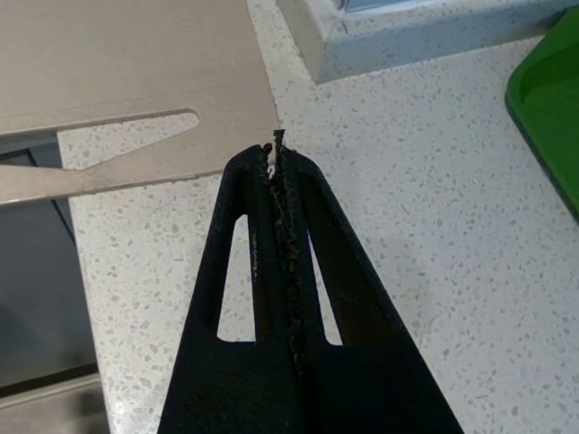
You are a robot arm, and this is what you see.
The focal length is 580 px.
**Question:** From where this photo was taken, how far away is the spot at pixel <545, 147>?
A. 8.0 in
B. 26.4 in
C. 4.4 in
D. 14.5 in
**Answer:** D

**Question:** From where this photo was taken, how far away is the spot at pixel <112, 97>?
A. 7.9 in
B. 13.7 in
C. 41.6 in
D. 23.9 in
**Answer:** B

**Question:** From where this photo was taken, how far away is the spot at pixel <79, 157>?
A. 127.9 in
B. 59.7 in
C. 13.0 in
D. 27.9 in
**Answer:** C

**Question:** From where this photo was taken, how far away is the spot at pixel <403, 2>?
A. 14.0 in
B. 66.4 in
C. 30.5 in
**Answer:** A

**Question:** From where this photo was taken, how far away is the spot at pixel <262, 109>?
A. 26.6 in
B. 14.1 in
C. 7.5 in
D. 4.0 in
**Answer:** B

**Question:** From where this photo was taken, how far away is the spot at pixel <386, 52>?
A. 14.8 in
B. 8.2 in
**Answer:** A

